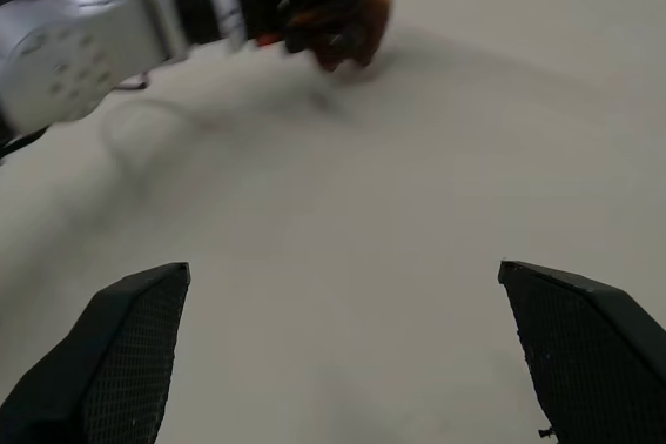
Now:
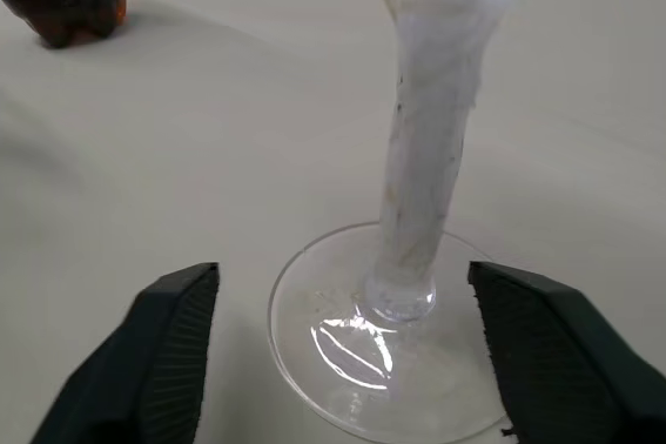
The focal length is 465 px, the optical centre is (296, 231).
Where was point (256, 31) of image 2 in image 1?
hidden
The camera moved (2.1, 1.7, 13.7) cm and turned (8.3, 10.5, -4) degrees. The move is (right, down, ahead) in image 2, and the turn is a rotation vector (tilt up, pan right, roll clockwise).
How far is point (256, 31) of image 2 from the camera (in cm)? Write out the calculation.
Match in image 1: hidden, so can't triangulate
Estimated depth ≈ 28.0 cm
